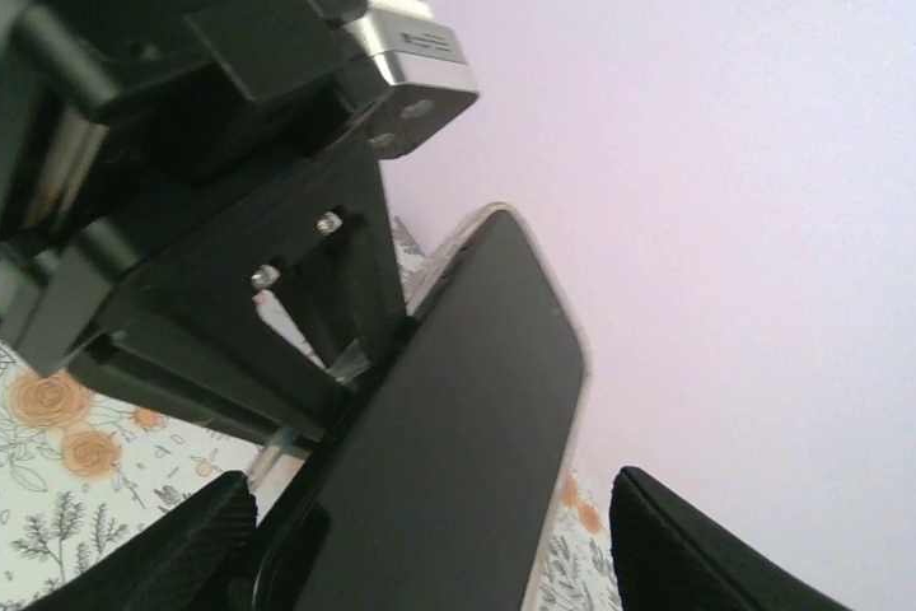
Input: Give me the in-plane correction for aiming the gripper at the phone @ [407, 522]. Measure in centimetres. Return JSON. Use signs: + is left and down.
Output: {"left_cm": 0.6, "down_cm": 1.3}
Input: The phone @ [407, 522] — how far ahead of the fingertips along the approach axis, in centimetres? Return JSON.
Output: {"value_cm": 0.8}
